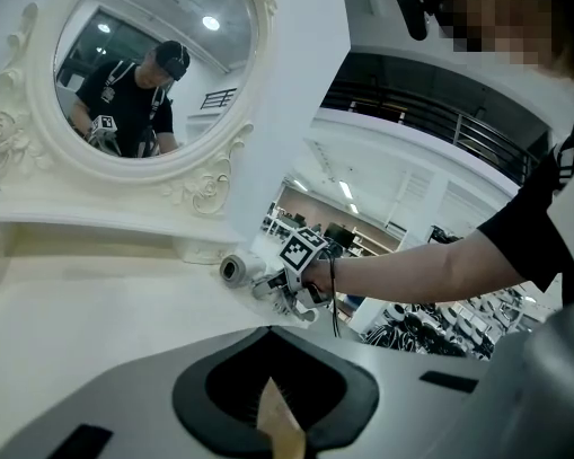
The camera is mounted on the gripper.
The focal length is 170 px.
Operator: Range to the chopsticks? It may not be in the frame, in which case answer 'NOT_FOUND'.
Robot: NOT_FOUND
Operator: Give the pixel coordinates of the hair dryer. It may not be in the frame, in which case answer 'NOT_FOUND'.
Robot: (231, 270)
